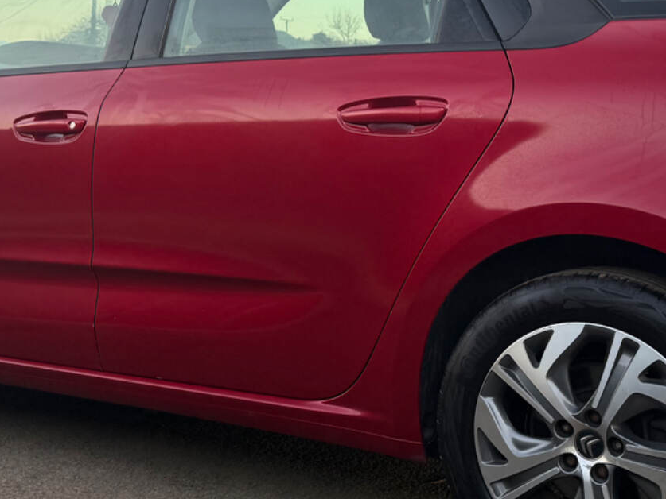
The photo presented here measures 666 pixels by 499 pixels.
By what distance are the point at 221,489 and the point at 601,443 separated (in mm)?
1255

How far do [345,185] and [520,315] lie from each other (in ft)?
1.70

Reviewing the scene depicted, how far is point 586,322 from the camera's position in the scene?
2.46 meters

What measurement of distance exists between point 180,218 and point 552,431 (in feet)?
3.61

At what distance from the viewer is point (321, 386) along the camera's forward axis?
9.39 ft

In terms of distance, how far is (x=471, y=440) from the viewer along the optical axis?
8.58 feet

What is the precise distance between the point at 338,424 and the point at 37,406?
1.69 metres

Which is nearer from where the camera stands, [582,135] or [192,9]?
[582,135]

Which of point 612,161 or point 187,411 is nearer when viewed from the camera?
point 612,161

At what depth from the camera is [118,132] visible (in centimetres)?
311

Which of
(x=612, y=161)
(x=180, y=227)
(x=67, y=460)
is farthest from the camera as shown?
(x=67, y=460)

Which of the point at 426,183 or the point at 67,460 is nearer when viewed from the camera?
the point at 426,183

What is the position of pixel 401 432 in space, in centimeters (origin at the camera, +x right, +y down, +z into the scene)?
(16, 43, 277)

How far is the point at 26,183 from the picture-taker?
10.9 ft

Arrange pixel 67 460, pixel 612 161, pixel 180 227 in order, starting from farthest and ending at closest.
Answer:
1. pixel 67 460
2. pixel 180 227
3. pixel 612 161

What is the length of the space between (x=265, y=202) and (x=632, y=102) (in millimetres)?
929

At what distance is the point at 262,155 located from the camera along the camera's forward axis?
9.35 feet

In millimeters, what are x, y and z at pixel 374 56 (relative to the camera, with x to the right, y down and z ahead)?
(100, -467, 2767)

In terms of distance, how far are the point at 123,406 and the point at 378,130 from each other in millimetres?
1905

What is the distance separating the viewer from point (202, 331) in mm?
3021

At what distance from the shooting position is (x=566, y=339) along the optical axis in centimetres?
248

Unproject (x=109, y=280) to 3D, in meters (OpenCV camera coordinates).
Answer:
(-0.60, 0.08, 3.18)

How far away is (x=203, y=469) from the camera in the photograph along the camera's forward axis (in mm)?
3491
